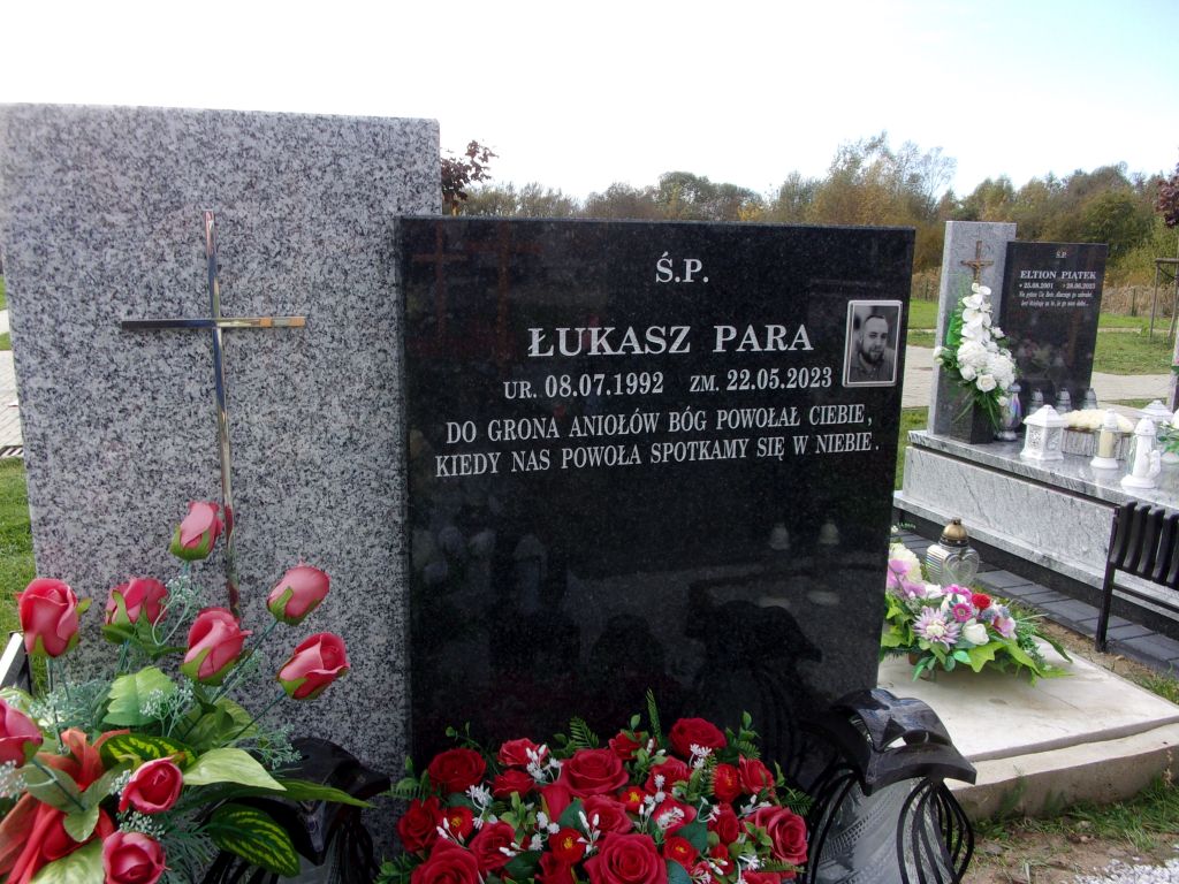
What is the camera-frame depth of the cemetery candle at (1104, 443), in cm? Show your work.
Edge pixels: (1114, 411), (1099, 469)
True size across the line of sight ≈ 26.1 cm
Size in the image = √((1114 − 1099)² + (469 − 411)²) = 60 px
Focal length ≈ 950 px
Depth = focal length × true size ÷ size in the image = 950 × 26.1 ÷ 60 = 413.2 cm
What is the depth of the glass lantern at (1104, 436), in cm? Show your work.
Edge pixels: (1115, 412), (1101, 469)
True size across the line of sight ≈ 25.7 cm
Size in the image = √((1115 − 1101)² + (469 − 412)²) = 59 px
Depth = focal length × true size ÷ size in the image = 950 × 25.7 ÷ 59 = 413.8 cm
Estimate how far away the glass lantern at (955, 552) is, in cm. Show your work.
Edge pixels: (953, 518), (953, 584)
True size across the line of sight ≈ 24.1 cm
Size in the image = 584 − 518 = 66 px
Depth = focal length × true size ÷ size in the image = 950 × 24.1 ÷ 66 = 346.9 cm
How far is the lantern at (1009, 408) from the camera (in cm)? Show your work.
Edge pixels: (1017, 383), (1006, 440)
True size across the line of sight ≈ 29.4 cm
Size in the image = √((1017 − 1006)² + (440 − 383)²) = 58 px
Depth = focal length × true size ÷ size in the image = 950 × 29.4 ÷ 58 = 481.6 cm
